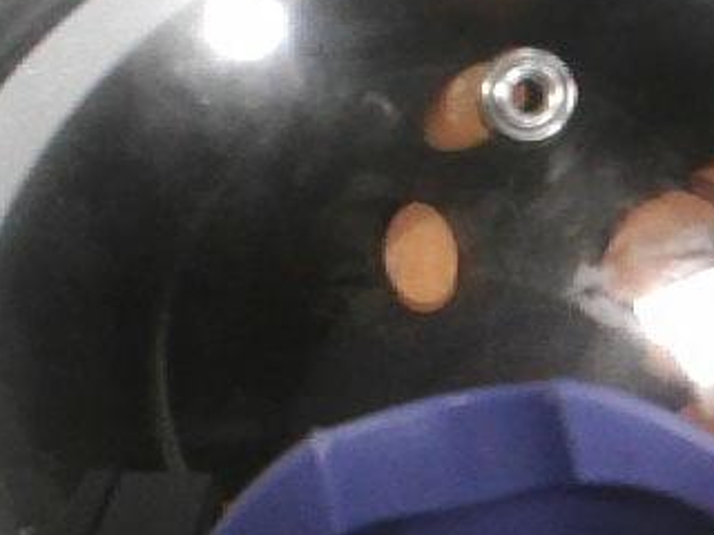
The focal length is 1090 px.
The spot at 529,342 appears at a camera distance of 0.257 m.
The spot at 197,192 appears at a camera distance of 0.237 m.
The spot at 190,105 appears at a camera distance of 0.211 m.
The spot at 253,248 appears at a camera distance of 0.256 m.
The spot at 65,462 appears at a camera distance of 0.217 m.
